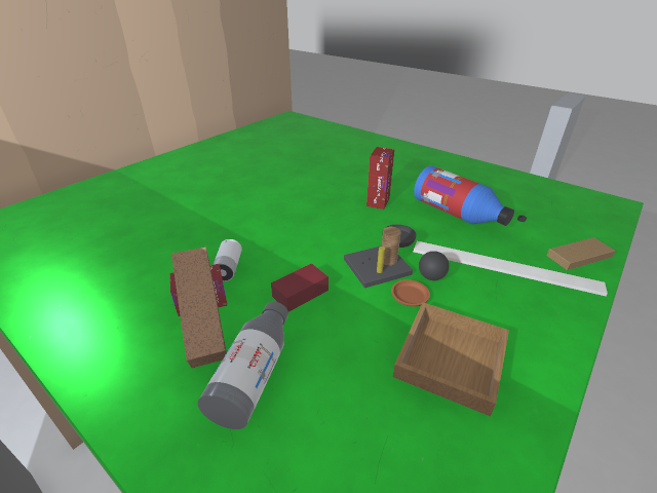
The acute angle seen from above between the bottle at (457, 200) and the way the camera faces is 42°.
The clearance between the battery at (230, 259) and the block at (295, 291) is 6.6 cm.
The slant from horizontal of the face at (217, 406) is 90°.
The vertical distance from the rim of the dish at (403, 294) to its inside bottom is 0.6 cm.
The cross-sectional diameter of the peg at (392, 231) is 2.5 cm.
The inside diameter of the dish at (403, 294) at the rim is 4.7 cm.
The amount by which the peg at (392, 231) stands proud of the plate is 5.2 cm.
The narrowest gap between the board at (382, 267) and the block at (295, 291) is 5.0 cm.
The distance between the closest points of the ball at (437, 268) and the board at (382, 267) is 0.9 cm.
